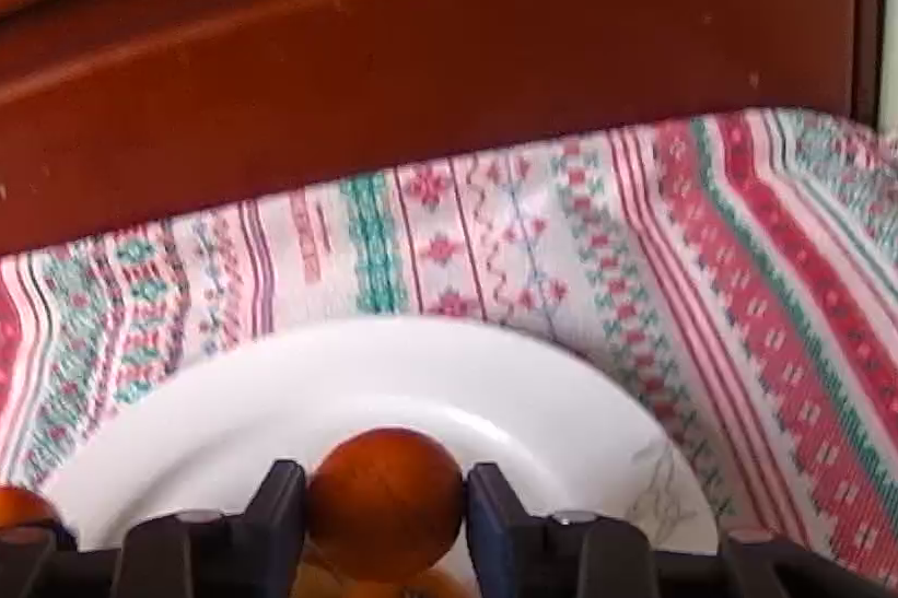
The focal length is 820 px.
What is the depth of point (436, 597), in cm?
17.4
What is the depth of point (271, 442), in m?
0.253
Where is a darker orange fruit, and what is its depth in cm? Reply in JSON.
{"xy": [386, 503], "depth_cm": 13.0}
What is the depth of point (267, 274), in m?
0.320
